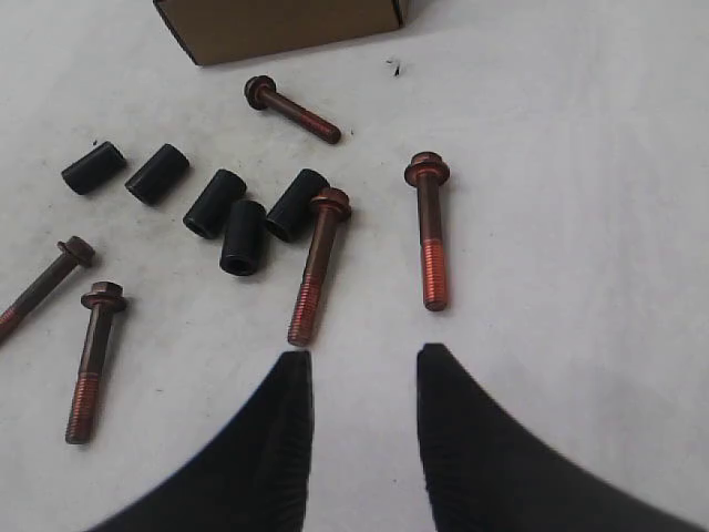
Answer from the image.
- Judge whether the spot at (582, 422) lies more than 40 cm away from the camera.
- nope
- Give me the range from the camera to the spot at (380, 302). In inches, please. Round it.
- around 9 in
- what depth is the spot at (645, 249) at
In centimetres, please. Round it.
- around 21 cm
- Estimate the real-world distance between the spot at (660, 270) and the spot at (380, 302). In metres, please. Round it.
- around 0.11 m
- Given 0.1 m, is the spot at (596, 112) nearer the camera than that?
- nope
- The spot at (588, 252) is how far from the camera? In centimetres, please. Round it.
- around 22 cm
